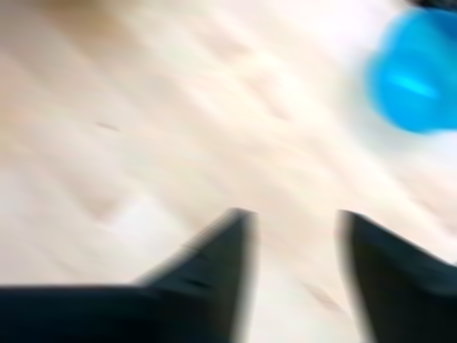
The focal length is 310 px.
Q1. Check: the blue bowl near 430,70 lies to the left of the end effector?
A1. No

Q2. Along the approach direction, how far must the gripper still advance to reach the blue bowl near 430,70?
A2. Around 25.0 centimetres forward.

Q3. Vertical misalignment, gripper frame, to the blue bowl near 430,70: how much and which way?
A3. Nudge it 4.2 centimetres up.

